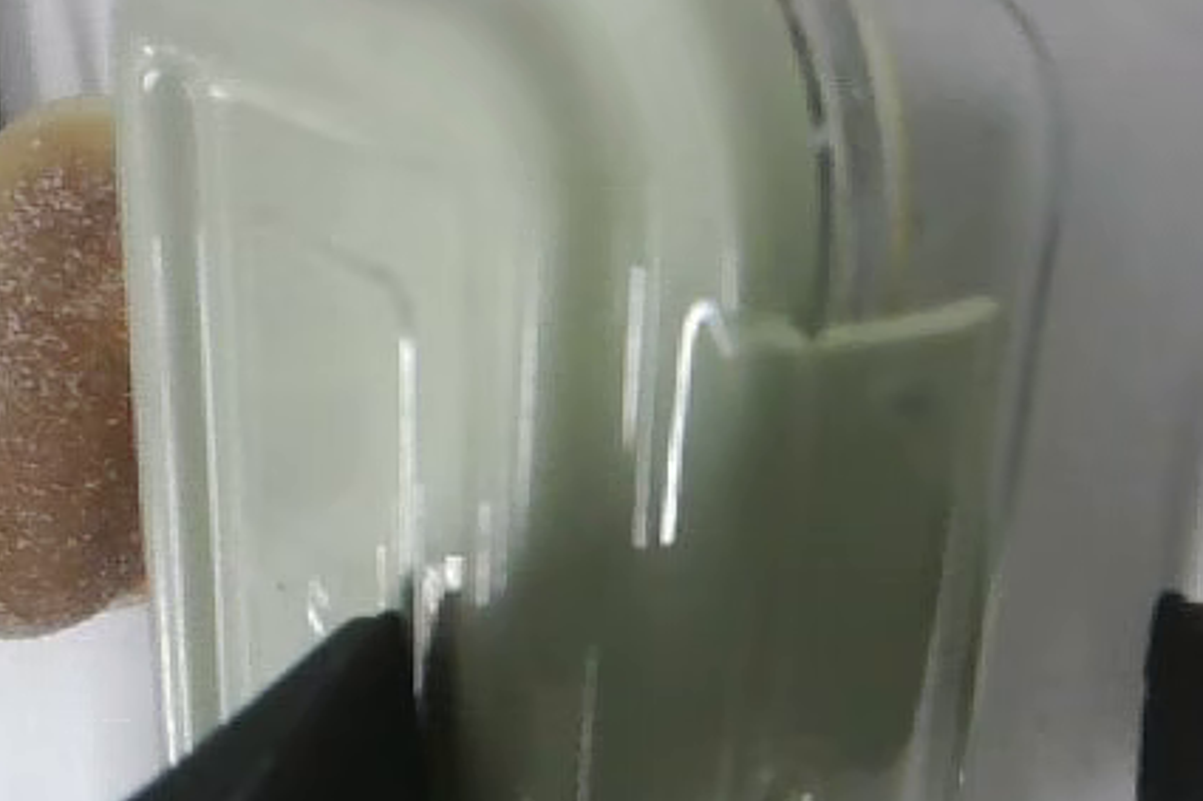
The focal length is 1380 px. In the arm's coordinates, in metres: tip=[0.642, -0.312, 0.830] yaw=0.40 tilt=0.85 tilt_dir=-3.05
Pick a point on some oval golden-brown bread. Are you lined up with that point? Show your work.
Oval golden-brown bread: at (7, 440)
Spot straight below the gripper: (776, 700)
Offset right in the image ≈ -0.177 m
Offset up in the image ≈ -0.003 m
Image right, in the arm's axes = (cos(yaw), sin(yaw)) = (cos(0.40), sin(0.40)) = (0.921, 0.389)
Image up, in the arm's axes = (-sin(yaw), cos(yaw)) = (-0.389, 0.921)
Move = offset right × image right + offset up × image up = -0.177 × (0.921, 0.389) + (-0.003) × (-0.389, 0.921) = (-0.162, -0.072) m
Goal = tip + move = (0.642, -0.312) + (-0.162, -0.072) = (0.480, -0.384) m
Distance to move = √((-0.162)² + (-0.072)²) = 0.177 m
Lined up (within 0.02 m)? 0.177 ≥ 0.02, so no
